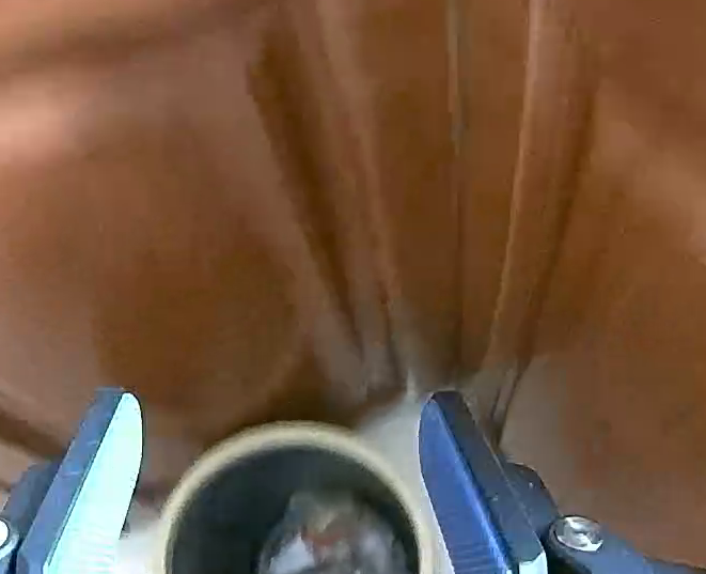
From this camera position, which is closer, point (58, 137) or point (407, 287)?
point (58, 137)

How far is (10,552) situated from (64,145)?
0.215 m

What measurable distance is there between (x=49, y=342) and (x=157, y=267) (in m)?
0.086

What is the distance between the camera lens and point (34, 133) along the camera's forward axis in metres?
0.232

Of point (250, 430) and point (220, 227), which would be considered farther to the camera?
point (250, 430)

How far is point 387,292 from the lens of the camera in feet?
1.537

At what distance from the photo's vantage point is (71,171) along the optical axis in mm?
258

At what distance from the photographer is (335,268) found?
1.355 feet

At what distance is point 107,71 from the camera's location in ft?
0.736

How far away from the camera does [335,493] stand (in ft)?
2.303

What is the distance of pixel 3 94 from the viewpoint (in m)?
0.210

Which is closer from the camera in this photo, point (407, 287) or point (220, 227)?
point (220, 227)

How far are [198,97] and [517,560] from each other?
0.749ft

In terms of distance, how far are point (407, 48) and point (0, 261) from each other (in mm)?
213

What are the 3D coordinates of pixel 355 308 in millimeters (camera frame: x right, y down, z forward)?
(2, 15, 473)

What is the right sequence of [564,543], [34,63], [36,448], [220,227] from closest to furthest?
1. [564,543]
2. [34,63]
3. [220,227]
4. [36,448]

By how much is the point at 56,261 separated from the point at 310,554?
1.634 feet

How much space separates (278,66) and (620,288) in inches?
6.68

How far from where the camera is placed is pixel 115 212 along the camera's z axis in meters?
0.292

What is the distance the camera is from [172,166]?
0.929 feet

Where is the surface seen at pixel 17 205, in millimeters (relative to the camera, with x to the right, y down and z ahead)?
(-145, -34, 260)

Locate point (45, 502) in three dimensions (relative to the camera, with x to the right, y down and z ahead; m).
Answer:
(-0.040, 0.030, 0.079)

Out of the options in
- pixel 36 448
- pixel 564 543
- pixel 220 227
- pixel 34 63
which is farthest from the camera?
pixel 36 448
